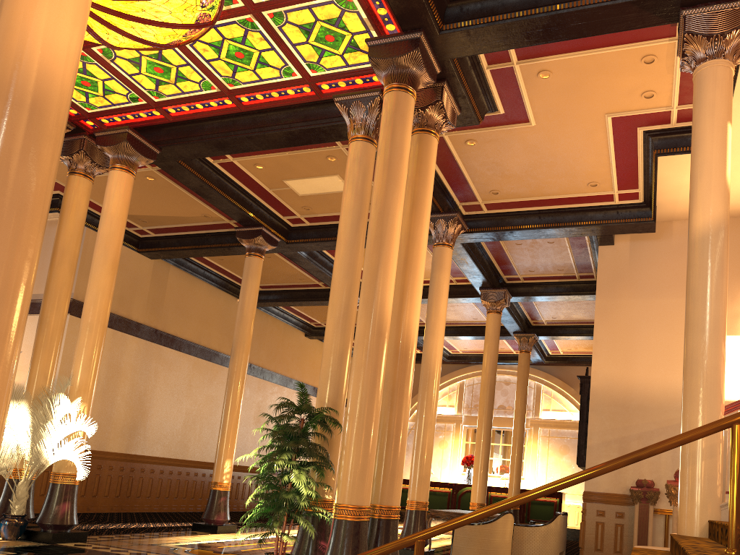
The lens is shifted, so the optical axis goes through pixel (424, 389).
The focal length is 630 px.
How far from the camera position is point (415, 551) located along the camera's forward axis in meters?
3.92

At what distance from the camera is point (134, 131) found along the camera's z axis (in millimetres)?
9129

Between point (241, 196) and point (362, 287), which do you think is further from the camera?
point (241, 196)

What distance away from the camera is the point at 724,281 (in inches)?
223

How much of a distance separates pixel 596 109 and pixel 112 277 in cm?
707

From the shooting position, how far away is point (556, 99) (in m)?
8.07

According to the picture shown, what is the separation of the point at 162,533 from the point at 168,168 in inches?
238

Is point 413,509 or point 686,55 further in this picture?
point 413,509

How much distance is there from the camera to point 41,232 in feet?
9.25

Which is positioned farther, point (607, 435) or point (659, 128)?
point (607, 435)

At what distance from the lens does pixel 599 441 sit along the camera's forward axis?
36.6 ft

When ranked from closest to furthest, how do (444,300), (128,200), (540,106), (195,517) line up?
(540,106) → (128,200) → (444,300) → (195,517)

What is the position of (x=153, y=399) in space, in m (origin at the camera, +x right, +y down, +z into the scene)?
(-6.39, 0.25, 15.11)

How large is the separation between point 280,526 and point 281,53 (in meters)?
5.63

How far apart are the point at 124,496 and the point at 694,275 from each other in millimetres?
13098

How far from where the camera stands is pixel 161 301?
15213mm

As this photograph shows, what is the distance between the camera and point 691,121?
27.1 ft

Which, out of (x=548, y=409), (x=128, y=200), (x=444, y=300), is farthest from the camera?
(x=548, y=409)

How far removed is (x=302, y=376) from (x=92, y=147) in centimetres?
1247

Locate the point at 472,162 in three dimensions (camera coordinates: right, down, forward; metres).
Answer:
(0.77, -3.54, 9.81)

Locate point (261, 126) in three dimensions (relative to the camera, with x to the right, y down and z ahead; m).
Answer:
(-2.29, -3.73, 8.90)

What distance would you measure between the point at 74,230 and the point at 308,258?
17.4 feet

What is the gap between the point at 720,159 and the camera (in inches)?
229
